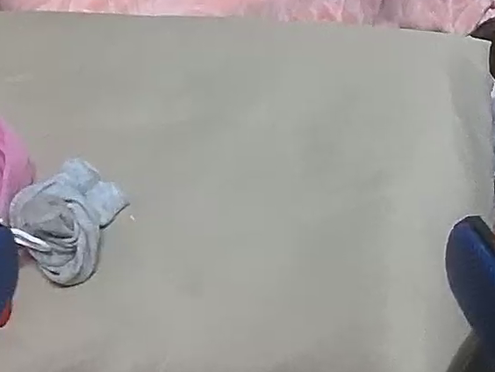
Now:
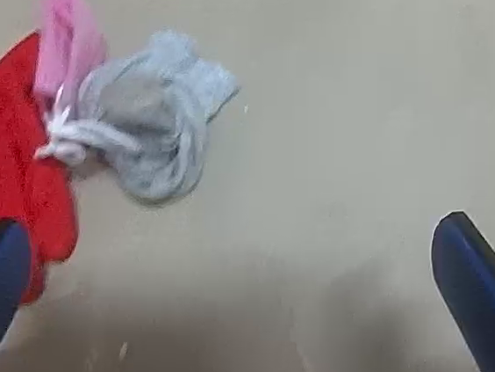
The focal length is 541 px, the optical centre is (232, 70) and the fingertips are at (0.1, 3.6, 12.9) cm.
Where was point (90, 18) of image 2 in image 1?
[20, 148]
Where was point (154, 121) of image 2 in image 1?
[58, 229]
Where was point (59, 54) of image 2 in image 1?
out of view
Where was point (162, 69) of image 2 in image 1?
[65, 190]
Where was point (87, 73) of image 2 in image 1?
[16, 192]
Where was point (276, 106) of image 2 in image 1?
[155, 215]
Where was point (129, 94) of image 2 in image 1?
[39, 210]
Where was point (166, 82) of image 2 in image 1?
[67, 201]
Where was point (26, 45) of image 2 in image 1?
out of view
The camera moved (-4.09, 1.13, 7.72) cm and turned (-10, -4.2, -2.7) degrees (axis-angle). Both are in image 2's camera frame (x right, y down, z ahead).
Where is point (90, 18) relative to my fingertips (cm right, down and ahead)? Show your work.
Same point in image 1: (20, 148)
Lens distortion: too large to triangulate
Depth by eye ≈ 22.3 cm
Right of the camera ≈ -6.0 cm
Down from the camera ≈ -2.2 cm
Offset = (right, down, depth) - fingertips = (-6.0, -2.2, 22.3) - (0.1, 3.6, 12.9) = (-6.1, -5.8, 9.4) cm
Would the fingertips close on that exact spot? no
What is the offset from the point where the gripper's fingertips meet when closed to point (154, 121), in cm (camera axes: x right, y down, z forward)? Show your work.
Same point in image 1: (58, 229)
Lens distortion: too large to triangulate
Depth by eye ≈ 16.9 cm
Right of the camera = (x - centre x) × depth / focal length = (154 - 232) × 16.9 / 541 = -2.4 cm
Down from the camera = (y - centre y) × depth / focal length = (121 - 70) × 16.9 / 541 = 1.6 cm
Offset = (right, down, depth) - fingertips = (-2.4, 1.6, 16.9) - (0.1, 3.6, 12.9) = (-2.5, -2.0, 4.0) cm
Would the fingertips close on that exact spot? no
